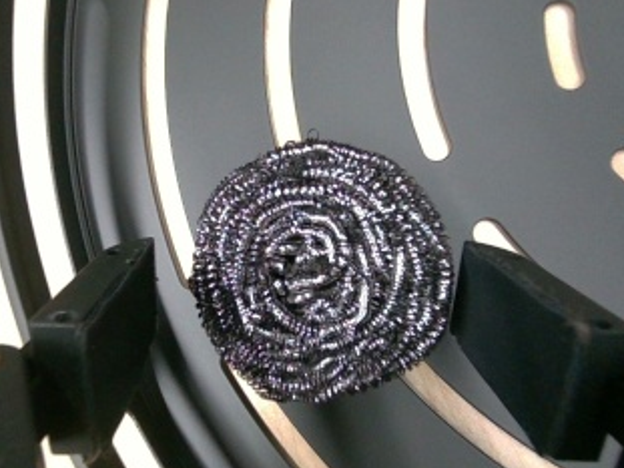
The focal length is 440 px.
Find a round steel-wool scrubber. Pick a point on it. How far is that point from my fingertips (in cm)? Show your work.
Where the fingertips would meet: pixel (296, 266), depth: about 11.2 cm
Round steel-wool scrubber: pixel (322, 268), depth: about 9.1 cm
Forward = object depth - fingertip depth = 9.1 - 11.2 = -2.1 cm
Right of the fingertips: about 0.4 cm
Down from the fingertips: about -0.1 cm
Distance = sqrt(forward^2 + right^2 + down^2) = sqrt((-2.1)^2 + 0.4^2 + (-0.1)^2) = 2.1 cm
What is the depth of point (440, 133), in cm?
12.3
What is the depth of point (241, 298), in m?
0.096
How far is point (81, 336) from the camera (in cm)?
6.4
